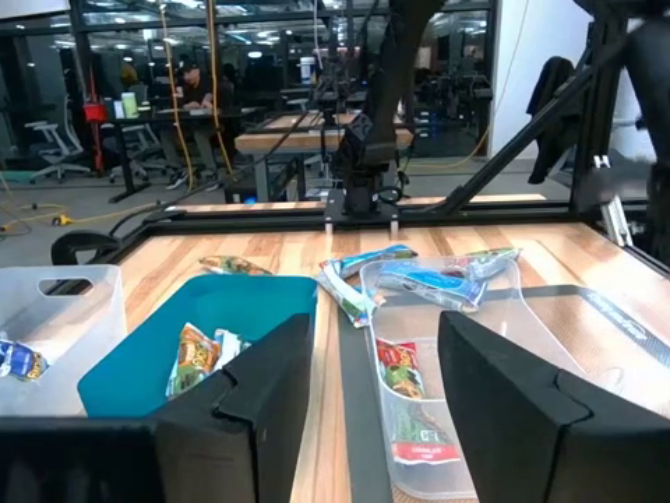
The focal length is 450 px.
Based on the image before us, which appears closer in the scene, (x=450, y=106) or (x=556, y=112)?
(x=556, y=112)

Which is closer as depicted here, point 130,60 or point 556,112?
point 556,112

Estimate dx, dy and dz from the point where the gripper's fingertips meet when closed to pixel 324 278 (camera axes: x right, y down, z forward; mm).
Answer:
(-23, 13, 438)

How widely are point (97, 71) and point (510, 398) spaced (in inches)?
168.32

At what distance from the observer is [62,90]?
12.408ft

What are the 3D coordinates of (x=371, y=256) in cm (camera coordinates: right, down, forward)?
(4.8, 0.6, 59.0)

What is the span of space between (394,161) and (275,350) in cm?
67.8

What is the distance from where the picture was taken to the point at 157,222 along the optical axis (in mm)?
832

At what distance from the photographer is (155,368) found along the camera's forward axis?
0.35m

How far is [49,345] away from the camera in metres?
0.45

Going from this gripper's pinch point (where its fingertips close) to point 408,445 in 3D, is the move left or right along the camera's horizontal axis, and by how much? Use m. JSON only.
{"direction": "right", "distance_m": 0.036}

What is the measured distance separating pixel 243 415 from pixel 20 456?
29 millimetres

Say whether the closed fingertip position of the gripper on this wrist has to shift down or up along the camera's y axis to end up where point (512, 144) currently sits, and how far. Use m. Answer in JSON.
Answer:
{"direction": "up", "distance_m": 0.187}

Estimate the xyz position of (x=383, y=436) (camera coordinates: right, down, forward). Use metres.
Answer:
(0.036, 0.136, 0.331)

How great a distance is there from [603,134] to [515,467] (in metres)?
0.77

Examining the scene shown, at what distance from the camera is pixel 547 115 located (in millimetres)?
675

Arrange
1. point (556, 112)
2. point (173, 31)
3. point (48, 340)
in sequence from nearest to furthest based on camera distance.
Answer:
point (48, 340), point (556, 112), point (173, 31)

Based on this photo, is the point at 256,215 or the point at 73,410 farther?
the point at 256,215

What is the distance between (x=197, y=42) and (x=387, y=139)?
10.987 ft

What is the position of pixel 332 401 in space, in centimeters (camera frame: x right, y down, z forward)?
(-0.2, 12.3, 36.9)

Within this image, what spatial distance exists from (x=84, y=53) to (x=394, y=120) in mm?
3787

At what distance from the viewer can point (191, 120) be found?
350.1 cm

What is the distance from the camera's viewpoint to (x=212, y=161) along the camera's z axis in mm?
3575

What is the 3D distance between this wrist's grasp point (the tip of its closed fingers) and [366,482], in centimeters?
22.9

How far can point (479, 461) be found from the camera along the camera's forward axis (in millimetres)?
82

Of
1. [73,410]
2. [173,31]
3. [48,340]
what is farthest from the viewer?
[173,31]

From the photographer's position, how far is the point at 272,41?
3.53 metres
